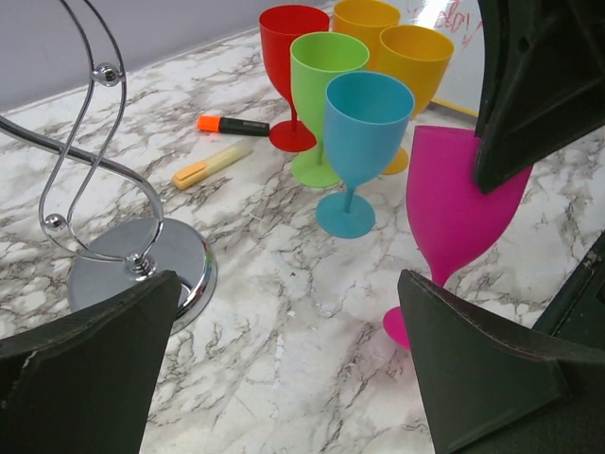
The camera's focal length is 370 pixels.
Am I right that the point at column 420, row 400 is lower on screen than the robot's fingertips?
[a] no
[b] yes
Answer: b
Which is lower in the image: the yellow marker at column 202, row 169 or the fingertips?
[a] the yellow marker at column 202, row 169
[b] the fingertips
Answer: b
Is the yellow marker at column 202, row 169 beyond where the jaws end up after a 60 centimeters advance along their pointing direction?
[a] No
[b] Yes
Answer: a
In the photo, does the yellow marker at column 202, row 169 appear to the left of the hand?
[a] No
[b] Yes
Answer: b
